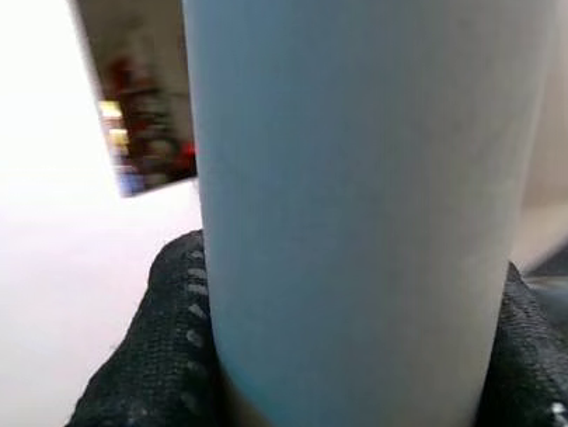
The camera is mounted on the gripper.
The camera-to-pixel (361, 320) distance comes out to 53 mm.
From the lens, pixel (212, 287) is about 61 mm away.
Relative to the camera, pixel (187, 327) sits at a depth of 63 mm.
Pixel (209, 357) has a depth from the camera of 62 mm.
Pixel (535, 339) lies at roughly 65 mm from the camera.
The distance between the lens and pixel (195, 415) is 57 mm.
